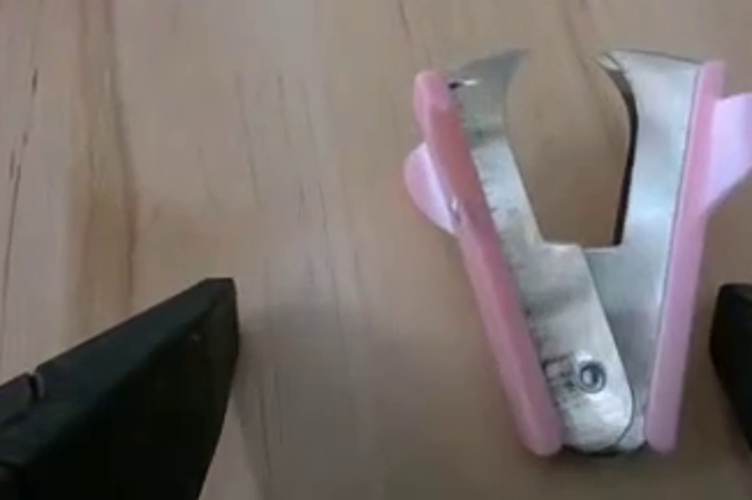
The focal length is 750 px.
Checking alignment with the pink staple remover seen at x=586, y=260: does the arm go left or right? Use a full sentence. With the gripper as reference, the pink staple remover seen at x=586, y=260 sits to the right.
